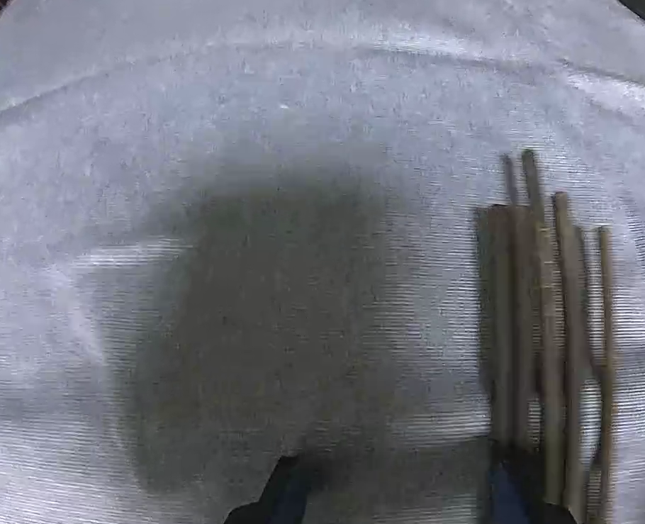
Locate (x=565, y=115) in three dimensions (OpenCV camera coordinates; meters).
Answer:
(0.112, -0.078, 0.181)

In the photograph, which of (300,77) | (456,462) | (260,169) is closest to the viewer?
(456,462)

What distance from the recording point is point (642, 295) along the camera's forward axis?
0.144 meters

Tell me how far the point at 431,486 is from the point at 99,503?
11.2cm

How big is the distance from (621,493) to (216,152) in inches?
8.00

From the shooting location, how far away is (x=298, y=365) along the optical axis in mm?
134

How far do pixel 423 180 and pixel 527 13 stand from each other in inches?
6.36

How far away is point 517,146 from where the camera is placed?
0.170 metres

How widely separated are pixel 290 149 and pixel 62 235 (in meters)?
0.098

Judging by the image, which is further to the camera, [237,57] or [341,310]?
[237,57]

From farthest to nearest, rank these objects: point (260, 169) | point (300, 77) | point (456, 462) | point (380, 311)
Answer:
point (300, 77), point (260, 169), point (380, 311), point (456, 462)

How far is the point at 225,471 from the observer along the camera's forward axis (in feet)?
0.397

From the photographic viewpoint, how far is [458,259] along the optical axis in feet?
0.487

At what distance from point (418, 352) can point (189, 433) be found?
0.078 meters

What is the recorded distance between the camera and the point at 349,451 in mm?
123

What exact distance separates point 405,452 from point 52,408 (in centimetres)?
12.5

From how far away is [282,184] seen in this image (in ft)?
0.529

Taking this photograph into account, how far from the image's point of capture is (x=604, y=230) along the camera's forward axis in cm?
15.1

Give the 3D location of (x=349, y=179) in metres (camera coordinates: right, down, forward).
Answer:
(0.009, -0.031, 0.162)

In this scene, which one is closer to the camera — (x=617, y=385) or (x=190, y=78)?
(x=617, y=385)

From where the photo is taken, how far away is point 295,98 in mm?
179

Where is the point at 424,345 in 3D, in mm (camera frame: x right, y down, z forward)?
(33, 27, 136)
